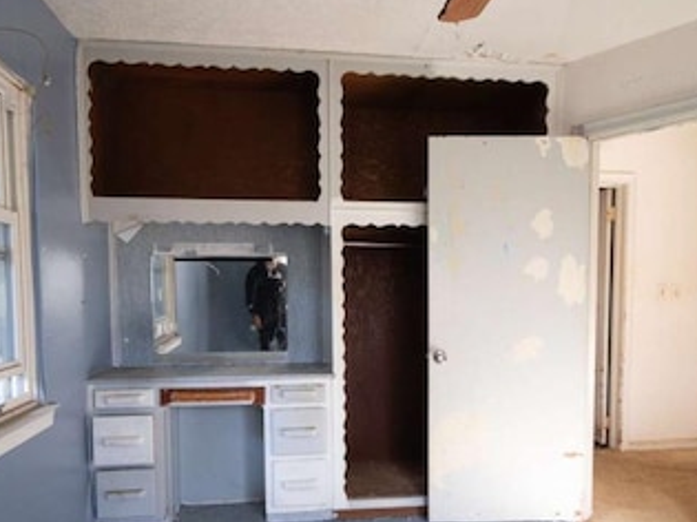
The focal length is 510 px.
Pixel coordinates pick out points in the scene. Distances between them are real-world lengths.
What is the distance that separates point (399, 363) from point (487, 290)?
3.00 feet

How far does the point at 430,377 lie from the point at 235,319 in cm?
117

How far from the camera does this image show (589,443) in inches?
98.1

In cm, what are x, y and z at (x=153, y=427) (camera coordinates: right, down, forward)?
(-94, 83, 243)

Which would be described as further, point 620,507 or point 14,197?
point 620,507

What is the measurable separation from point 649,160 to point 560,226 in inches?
70.1

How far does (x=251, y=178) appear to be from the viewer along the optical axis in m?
2.94

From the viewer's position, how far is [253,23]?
2461 mm

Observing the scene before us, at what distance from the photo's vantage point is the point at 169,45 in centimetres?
266

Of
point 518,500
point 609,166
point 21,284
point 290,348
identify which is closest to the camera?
point 21,284

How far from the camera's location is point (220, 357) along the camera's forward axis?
9.49 ft

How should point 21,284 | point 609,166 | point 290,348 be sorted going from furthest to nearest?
point 609,166
point 290,348
point 21,284

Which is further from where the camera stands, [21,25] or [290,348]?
[290,348]

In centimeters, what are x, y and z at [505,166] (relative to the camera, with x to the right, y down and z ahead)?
(77, -43, 256)

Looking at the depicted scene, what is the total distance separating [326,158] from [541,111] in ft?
3.89

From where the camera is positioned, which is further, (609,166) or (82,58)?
(609,166)

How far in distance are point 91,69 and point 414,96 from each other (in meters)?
1.68

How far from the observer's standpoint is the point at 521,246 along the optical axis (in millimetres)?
2541

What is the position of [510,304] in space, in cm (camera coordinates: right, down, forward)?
(81, 23, 252)

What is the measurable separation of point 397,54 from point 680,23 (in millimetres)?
1246

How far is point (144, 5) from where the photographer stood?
2338 mm

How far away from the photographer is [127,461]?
7.86ft

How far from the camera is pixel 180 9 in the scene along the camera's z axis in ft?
7.78
